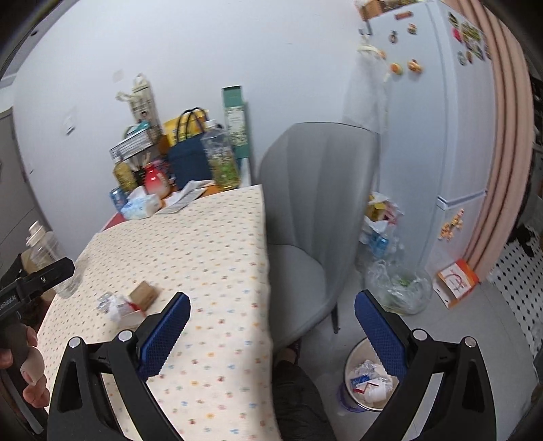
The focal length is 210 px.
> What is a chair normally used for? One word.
Sitting
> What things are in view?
A table with a patterned cloth, a grey chair, a fridge, a small bin, bags, bottles and a curtain are in view.
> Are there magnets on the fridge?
Yes, there are several.
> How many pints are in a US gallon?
There are 8 pints in a US gallon.
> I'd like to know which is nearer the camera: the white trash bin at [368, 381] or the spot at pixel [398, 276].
That would be the white trash bin at [368, 381].
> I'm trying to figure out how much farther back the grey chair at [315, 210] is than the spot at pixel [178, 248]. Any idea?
Around 23.9 cm, I think.
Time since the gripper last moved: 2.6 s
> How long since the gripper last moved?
2.6 seconds
